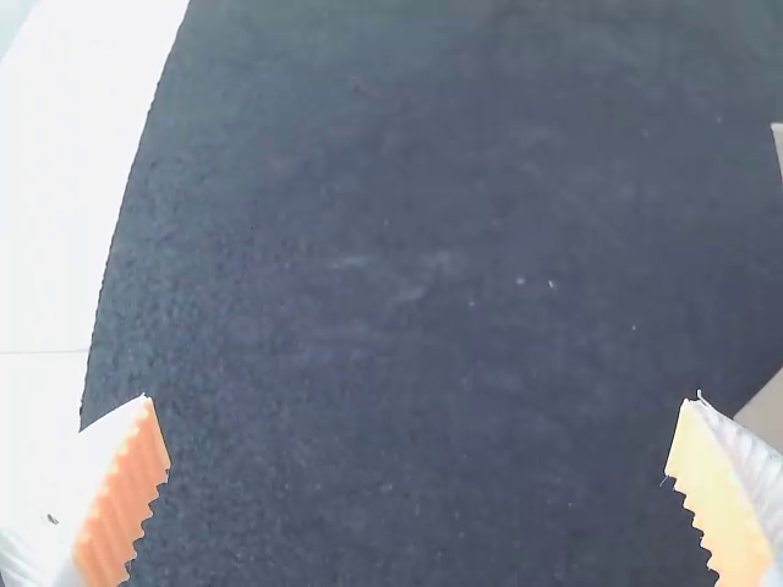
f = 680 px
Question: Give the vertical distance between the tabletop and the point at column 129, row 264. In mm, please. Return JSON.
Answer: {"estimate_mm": 0}

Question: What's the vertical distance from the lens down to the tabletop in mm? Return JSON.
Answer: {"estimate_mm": 365}

